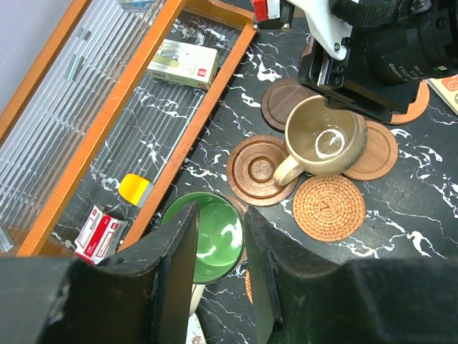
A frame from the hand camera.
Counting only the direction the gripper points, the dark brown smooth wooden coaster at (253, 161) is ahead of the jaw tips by 21.0 centimetres.
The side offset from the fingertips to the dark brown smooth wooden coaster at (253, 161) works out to 4.6 centimetres right.
